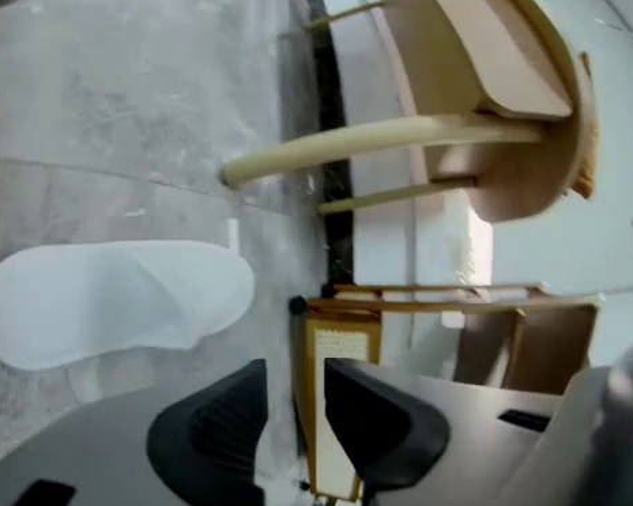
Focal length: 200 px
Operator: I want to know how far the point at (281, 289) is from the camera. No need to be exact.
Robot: 40 centimetres
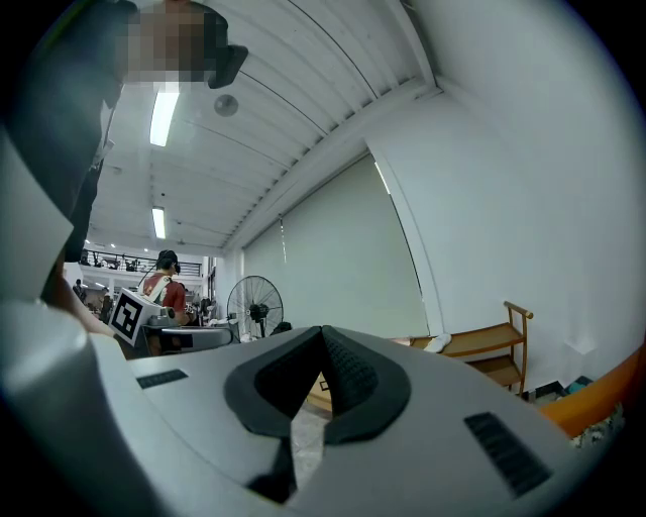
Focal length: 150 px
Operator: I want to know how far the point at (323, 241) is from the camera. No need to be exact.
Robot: 188 centimetres
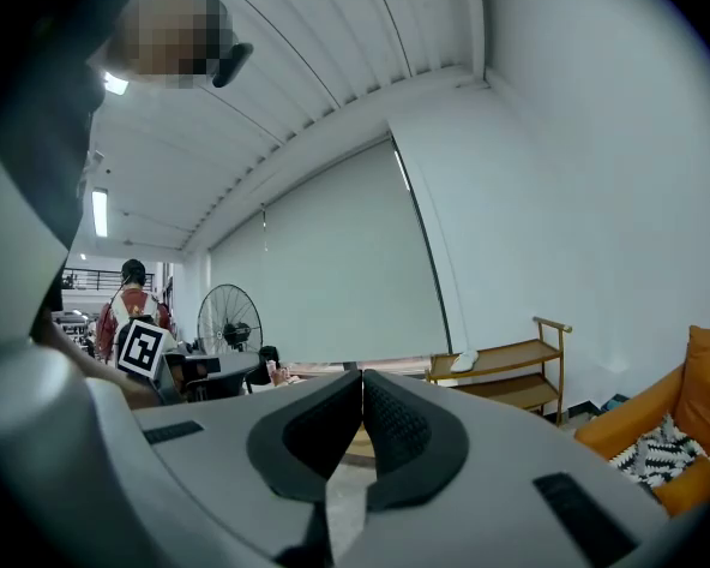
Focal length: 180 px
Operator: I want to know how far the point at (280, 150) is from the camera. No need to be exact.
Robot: 168 centimetres
